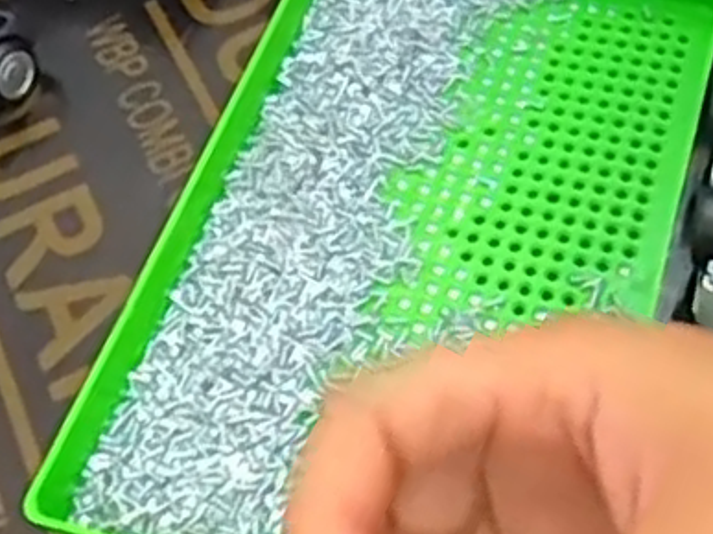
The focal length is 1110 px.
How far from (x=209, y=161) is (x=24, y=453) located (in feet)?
0.350

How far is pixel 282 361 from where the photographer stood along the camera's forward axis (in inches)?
13.22

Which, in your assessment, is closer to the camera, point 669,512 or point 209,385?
point 669,512

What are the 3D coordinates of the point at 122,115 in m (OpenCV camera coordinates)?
(-0.086, -0.056, 0.418)

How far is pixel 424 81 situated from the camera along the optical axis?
1.250 feet

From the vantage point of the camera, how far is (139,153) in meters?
0.407

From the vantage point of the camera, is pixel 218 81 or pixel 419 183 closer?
pixel 419 183

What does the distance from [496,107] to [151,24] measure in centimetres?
14.8

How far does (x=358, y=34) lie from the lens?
0.386 meters

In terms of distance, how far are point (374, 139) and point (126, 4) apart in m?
0.140

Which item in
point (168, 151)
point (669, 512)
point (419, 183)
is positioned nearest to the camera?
point (669, 512)

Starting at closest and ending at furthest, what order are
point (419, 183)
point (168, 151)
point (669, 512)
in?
1. point (669, 512)
2. point (419, 183)
3. point (168, 151)

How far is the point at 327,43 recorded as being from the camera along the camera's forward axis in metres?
0.386

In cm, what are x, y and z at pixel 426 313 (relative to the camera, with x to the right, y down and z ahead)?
(2.2, 1.4, 34.1)

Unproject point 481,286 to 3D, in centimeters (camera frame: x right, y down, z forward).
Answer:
(3.9, 0.6, 34.3)

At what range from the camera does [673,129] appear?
36.1cm

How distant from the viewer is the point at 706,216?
30.8 centimetres

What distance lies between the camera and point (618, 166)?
1.169ft

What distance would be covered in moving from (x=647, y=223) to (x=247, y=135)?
0.440ft

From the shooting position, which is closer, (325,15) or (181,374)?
(181,374)

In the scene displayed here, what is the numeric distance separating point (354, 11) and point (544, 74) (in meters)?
0.071

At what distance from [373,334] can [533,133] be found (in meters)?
0.090

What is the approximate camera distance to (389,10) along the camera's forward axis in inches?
15.40
